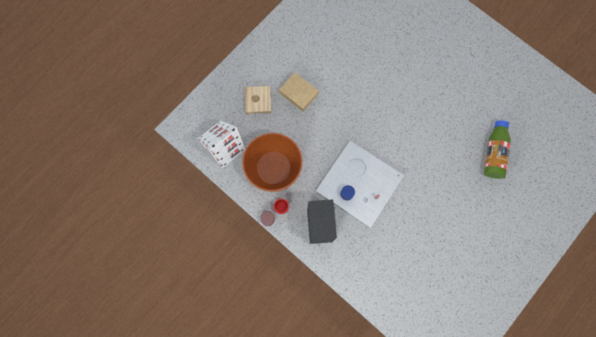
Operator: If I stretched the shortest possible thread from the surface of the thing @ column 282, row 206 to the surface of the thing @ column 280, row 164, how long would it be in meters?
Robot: 0.020
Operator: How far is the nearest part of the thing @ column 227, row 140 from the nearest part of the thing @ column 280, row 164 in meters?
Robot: 0.014
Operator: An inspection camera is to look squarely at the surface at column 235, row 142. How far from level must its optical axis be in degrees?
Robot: 0
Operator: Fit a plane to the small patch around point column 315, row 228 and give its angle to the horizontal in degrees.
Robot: 0
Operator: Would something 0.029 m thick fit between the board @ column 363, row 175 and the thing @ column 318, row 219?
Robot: No
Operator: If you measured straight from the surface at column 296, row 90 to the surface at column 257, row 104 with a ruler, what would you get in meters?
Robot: 0.098
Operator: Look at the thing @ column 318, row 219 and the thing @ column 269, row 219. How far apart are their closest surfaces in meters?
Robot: 0.073
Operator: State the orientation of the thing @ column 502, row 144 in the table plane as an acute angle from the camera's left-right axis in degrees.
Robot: 77
